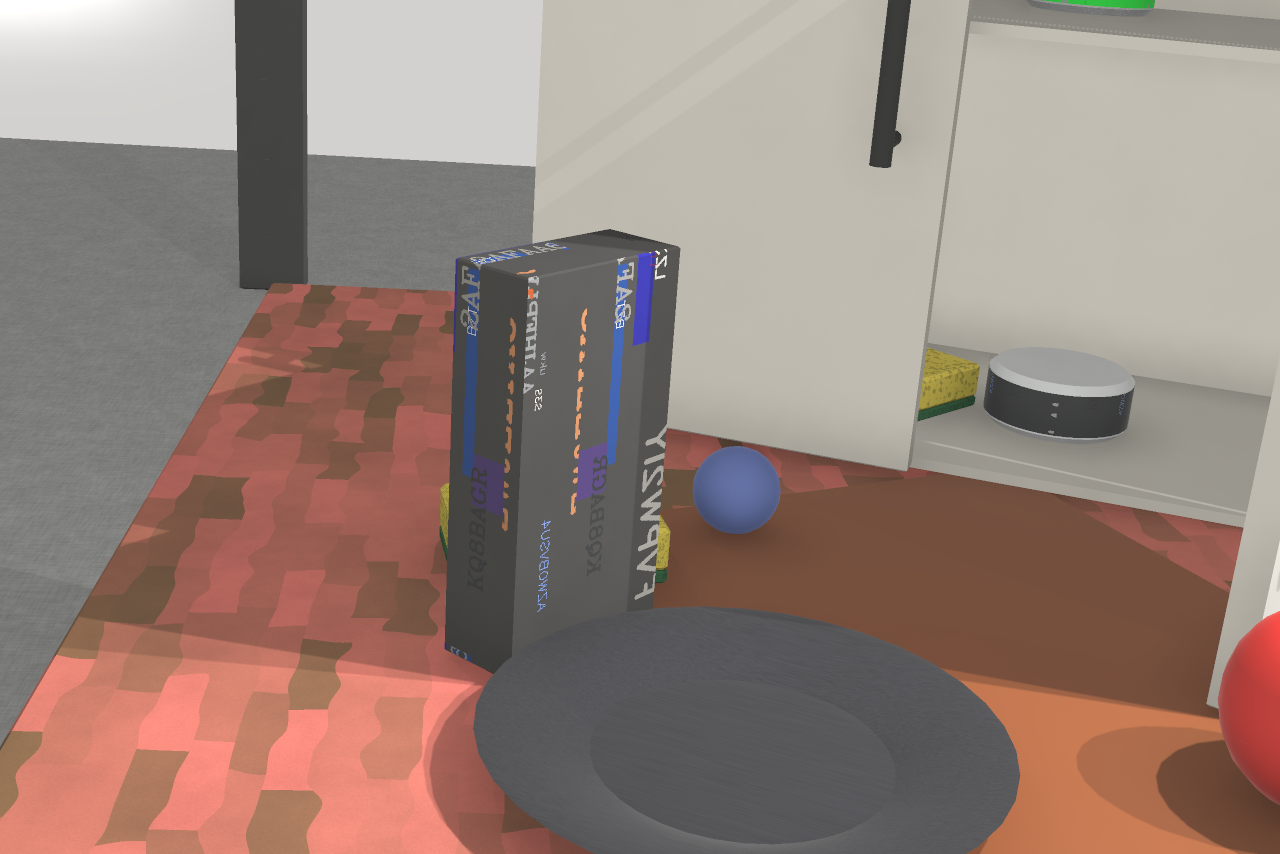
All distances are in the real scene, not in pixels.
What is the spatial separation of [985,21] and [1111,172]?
260mm

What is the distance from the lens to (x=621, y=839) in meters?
0.51

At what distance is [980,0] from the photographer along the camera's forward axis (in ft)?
3.12

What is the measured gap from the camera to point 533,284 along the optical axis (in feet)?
1.87

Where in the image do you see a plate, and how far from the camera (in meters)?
(743, 739), 0.587 meters

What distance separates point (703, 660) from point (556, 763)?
10.3 centimetres

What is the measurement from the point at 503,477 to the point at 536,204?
1.081 feet

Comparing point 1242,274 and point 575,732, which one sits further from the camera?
point 1242,274

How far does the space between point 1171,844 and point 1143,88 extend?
59.6 centimetres

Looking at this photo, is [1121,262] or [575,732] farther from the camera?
[1121,262]

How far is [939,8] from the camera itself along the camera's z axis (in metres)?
0.79

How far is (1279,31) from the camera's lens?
2.872 feet

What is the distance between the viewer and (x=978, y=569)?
75.7 cm

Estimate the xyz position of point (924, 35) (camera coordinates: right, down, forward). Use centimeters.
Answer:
(14.3, -19.7, 79.6)

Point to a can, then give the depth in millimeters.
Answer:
(1058,395), 907 millimeters

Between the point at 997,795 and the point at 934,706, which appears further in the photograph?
the point at 934,706

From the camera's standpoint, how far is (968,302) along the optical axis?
1083mm

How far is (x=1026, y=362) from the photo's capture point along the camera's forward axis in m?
0.95

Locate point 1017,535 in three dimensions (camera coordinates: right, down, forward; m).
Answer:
(0.190, 0.055, 0.800)
